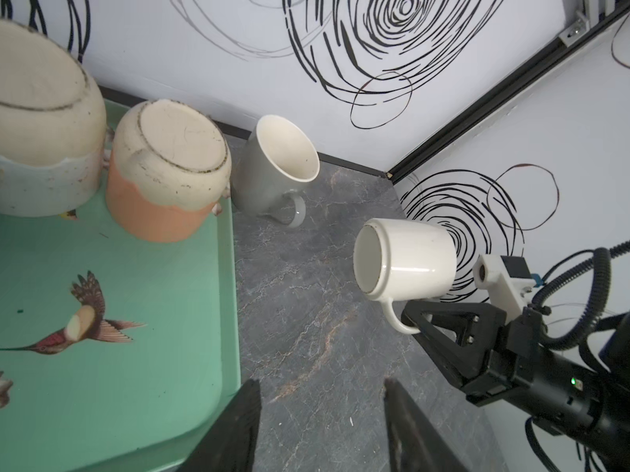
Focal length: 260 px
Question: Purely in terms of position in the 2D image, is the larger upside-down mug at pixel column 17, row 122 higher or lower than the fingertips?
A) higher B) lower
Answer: A

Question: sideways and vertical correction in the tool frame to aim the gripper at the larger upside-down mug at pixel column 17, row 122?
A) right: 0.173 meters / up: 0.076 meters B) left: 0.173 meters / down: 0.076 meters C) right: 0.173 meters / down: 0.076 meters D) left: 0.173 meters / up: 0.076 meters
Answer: D

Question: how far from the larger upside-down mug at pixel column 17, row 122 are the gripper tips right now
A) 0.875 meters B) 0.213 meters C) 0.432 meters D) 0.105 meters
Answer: B

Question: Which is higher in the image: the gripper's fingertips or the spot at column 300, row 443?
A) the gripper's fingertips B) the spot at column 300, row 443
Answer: A

